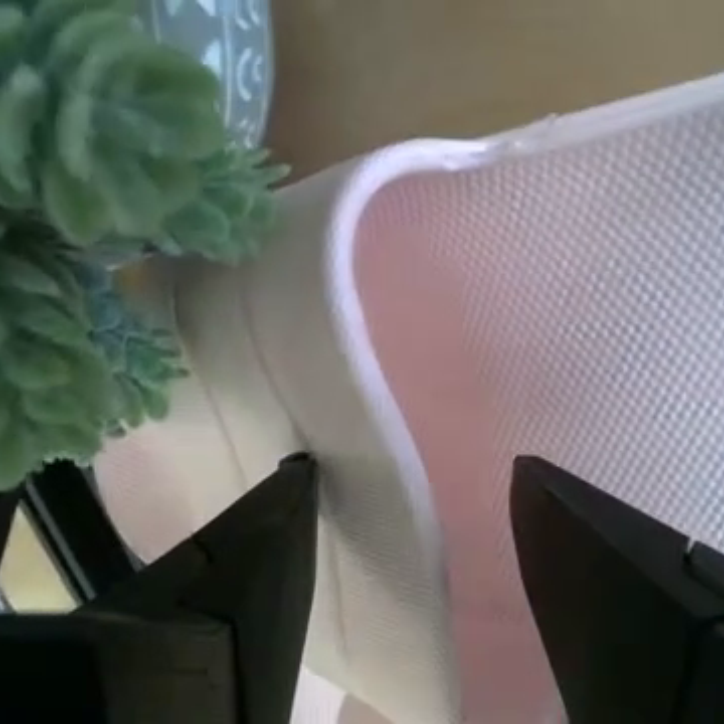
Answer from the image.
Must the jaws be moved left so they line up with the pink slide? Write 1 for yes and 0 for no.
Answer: 0
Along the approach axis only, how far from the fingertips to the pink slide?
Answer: 14 mm
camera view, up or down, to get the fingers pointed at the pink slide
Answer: up
